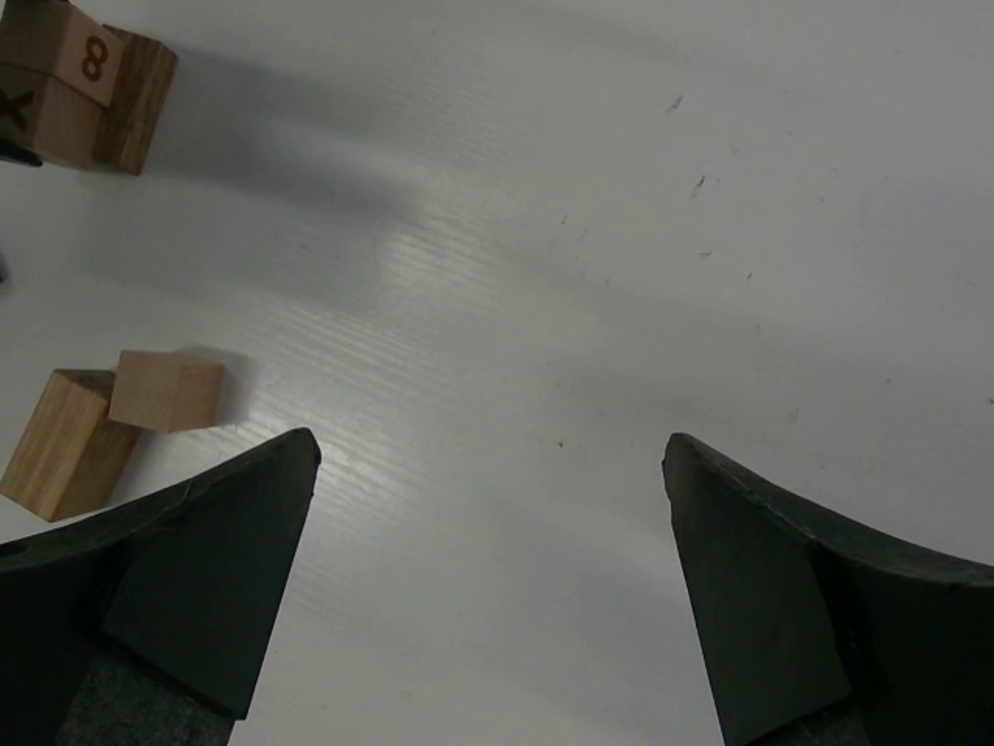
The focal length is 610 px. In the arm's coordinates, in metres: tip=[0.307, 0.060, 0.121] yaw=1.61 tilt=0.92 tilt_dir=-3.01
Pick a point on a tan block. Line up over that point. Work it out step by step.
Tan block: at (50, 38)
Spot straight below the gripper: (532, 422)
Gap right in the image: about -0.186 m
Gap up in the image: about 0.153 m
Image right, in the arm's axes = (cos(yaw), sin(yaw)) = (cos(1.61), sin(1.61)) = (-0.039, 0.999)
Image up, in the arm's axes = (-sin(yaw), cos(yaw)) = (-0.999, -0.039)
Move = gap right * image right + gap up * image up = -0.186 * (-0.039, 0.999) + 0.153 * (-0.999, -0.039) = (-0.146, -0.192) m
Target = tip + move = (0.307, 0.060) + (-0.146, -0.192) = (0.161, -0.132) m
Distance to move = sqrt((-0.146)^2 + (-0.192)^2) = 0.241 m
Already lined up (within 0.02 m)? 0.241 >= 0.02, so no
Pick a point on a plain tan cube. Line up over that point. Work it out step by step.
Plain tan cube: at (166, 392)
Spot straight below the gripper: (532, 422)
Gap right in the image: about -0.149 m
Gap up in the image: about 0.013 m
Image right, in the arm's axes = (cos(yaw), sin(yaw)) = (cos(1.61), sin(1.61)) = (-0.039, 0.999)
Image up, in the arm's axes = (-sin(yaw), cos(yaw)) = (-0.999, -0.039)
Move = gap right * image right + gap up * image up = -0.149 * (-0.039, 0.999) + 0.013 * (-0.999, -0.039) = (-0.007, -0.149) m
Target = tip + move = (0.307, 0.060) + (-0.007, -0.149) = (0.300, -0.089) m
Distance to move = sqrt((-0.007)^2 + (-0.149)^2) = 0.149 m
Already lined up (within 0.02 m)? 0.149 >= 0.02, so no
